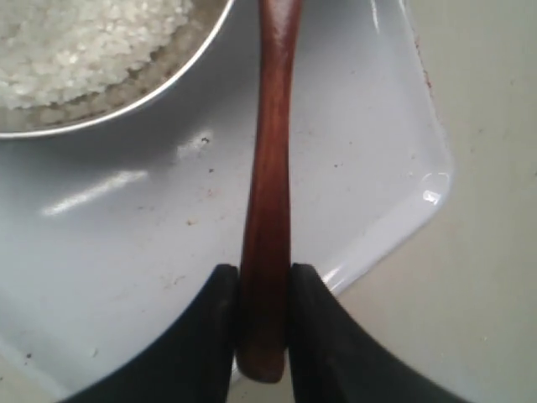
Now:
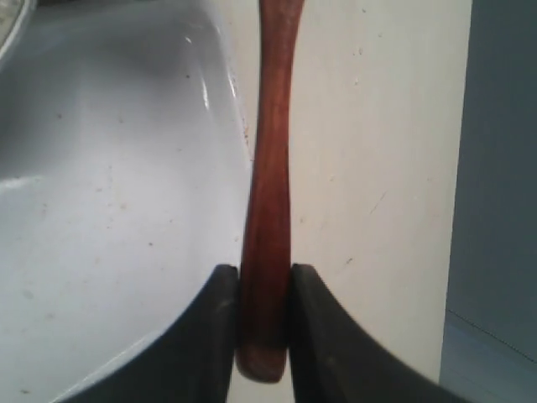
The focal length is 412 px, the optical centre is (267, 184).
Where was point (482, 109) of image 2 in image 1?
out of view
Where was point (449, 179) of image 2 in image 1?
out of view
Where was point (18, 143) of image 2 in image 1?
[226, 86]
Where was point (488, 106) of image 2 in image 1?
out of view
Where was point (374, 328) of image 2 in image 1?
out of view
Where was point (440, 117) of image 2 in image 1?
out of view
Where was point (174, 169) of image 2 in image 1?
[350, 92]
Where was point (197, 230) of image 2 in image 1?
[375, 150]
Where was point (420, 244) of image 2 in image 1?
out of view
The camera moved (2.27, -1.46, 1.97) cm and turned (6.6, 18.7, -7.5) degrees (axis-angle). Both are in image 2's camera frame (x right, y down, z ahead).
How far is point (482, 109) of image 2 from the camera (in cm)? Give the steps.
In image 1: out of view, so can't triangulate
Estimated depth ≈ 65.8 cm
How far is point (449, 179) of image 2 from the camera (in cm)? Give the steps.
In image 1: out of view, so can't triangulate
Estimated depth ≈ 43.2 cm
